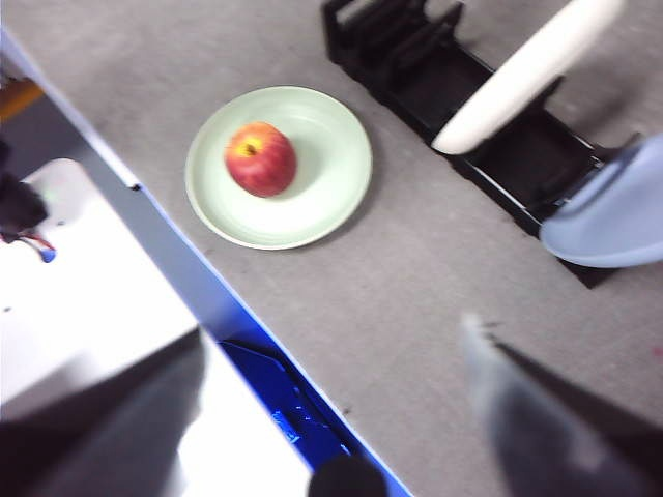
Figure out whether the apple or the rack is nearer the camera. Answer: The apple
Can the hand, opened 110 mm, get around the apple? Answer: Yes
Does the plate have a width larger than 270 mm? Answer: No
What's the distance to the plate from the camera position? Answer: 527 mm
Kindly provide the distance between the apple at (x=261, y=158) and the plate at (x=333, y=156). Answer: 98 mm
